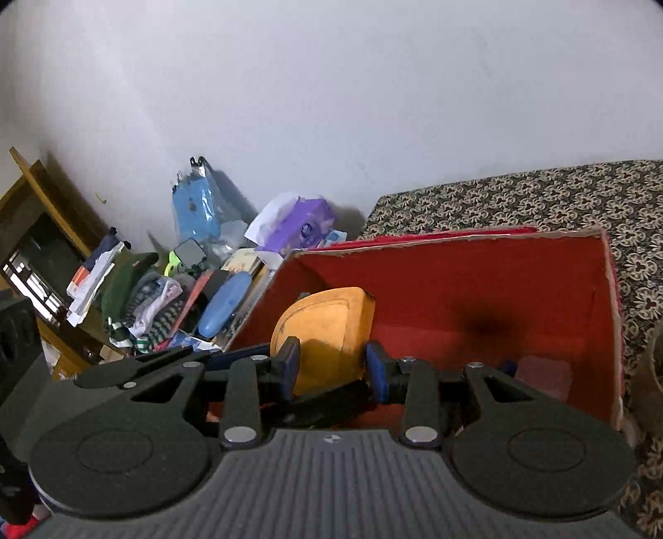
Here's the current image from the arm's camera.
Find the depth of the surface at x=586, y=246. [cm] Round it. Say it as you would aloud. Fifteen centimetres.
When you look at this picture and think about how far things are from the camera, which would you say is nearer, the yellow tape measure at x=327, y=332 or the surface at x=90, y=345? The yellow tape measure at x=327, y=332.
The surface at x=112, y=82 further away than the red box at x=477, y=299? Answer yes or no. Yes.
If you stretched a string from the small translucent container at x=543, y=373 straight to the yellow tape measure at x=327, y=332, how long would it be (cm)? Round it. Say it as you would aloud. Nineteen centimetres.
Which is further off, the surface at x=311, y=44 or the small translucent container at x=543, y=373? The surface at x=311, y=44.
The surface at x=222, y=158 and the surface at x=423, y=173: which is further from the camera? The surface at x=222, y=158.
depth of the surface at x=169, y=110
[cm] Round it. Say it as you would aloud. Sixty-five centimetres.
